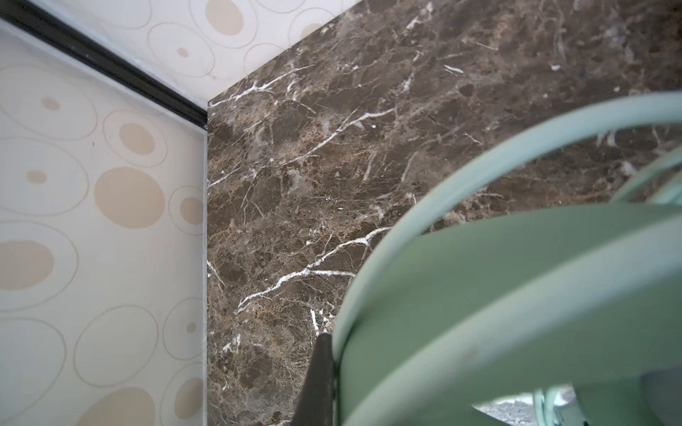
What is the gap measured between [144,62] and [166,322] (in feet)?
1.483

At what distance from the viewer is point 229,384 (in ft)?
1.240

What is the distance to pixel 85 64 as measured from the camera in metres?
0.401

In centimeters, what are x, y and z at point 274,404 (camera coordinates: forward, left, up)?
(33.8, 9.0, -25.3)

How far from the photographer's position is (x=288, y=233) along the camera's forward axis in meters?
0.379

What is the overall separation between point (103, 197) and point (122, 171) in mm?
56

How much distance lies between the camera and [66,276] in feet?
1.085

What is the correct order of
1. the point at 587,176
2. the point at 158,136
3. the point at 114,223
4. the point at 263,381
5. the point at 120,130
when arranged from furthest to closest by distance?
the point at 158,136 → the point at 120,130 → the point at 114,223 → the point at 263,381 → the point at 587,176

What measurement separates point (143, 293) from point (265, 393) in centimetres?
26.1

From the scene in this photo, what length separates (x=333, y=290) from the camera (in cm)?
33.0

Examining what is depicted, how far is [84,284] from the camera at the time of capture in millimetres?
346

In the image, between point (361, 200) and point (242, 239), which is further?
point (242, 239)

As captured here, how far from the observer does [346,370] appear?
0.066 meters

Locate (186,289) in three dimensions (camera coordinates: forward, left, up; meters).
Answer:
(0.470, 0.299, -0.140)

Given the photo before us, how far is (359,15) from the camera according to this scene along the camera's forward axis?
0.394 meters

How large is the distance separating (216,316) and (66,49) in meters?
0.466

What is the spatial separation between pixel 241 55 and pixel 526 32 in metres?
0.459

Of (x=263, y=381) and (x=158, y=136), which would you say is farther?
(x=158, y=136)

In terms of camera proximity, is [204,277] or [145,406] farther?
[204,277]

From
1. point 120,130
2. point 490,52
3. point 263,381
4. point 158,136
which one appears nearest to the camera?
point 490,52

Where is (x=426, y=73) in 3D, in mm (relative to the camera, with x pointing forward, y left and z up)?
(325, -120, 178)

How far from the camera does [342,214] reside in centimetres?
34.3

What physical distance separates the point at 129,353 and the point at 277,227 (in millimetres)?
291
